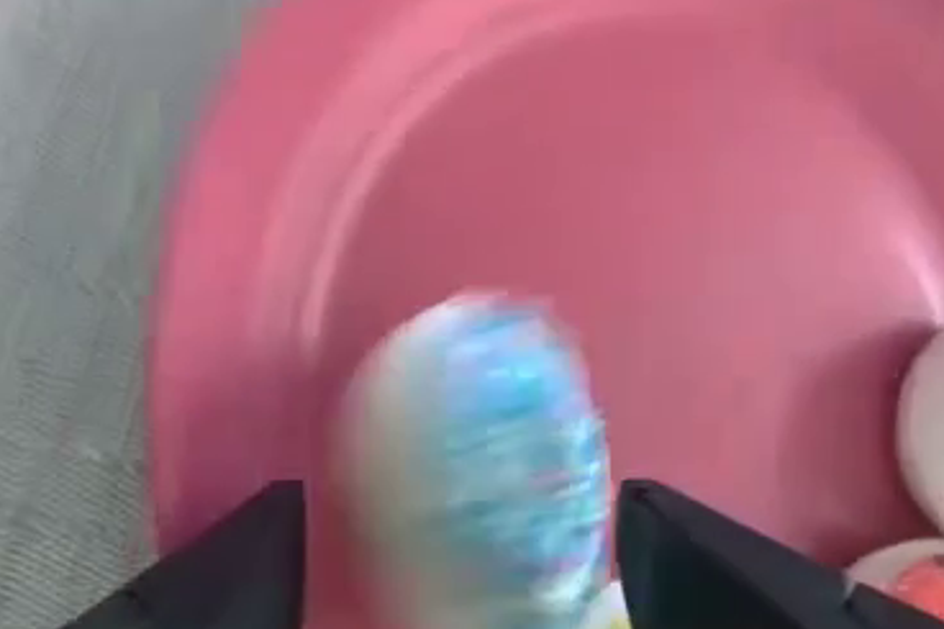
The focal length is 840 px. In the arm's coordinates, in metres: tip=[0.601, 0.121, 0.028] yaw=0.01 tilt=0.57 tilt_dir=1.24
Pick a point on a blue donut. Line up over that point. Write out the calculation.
Blue donut: pixel (478, 483)
Going straight down, the gripper lands at: (480, 528)
Gap right in the picture: about -0.004 m
Gap up in the picture: about 0.005 m
Picture right, in the arm's axes = (cos(yaw), sin(yaw)) = (cos(0.01), sin(0.01)) = (1.000, 0.010)
Picture up, in the arm's axes = (-sin(yaw), cos(yaw)) = (-0.010, 1.000)
Move = gap right * picture right + gap up * picture up = -0.004 * (1.000, 0.010) + 0.005 * (-0.010, 1.000) = (-0.004, 0.005) m
Goal = tip + move = (0.601, 0.121) + (-0.004, 0.005) = (0.597, 0.126) m
Length of the move = sqrt((-0.004)^2 + 0.005^2) = 0.006 m
Lined up to begin with (within 0.02 m)? 0.006 < 0.02, so yes
